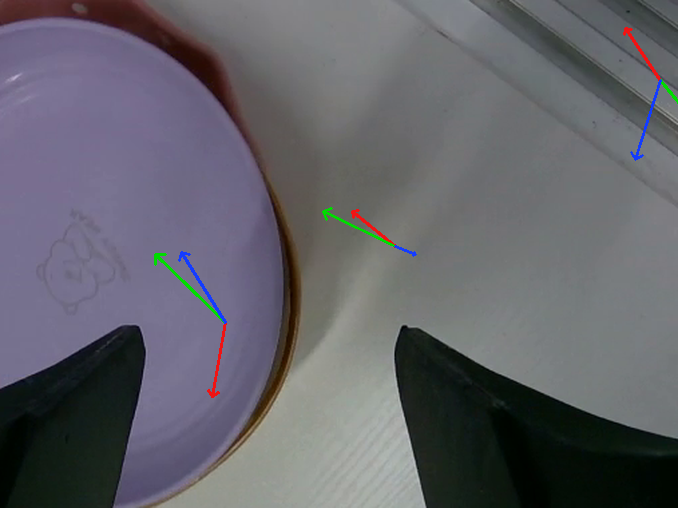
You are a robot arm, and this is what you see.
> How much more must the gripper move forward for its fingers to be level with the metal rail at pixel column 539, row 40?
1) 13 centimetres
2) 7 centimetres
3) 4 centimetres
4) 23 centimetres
1
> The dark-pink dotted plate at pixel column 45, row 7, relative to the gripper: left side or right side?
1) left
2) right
1
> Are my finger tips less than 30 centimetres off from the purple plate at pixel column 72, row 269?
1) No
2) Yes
2
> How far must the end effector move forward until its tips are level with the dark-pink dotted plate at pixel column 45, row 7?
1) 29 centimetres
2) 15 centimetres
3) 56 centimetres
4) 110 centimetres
2
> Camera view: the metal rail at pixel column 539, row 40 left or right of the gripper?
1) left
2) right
2
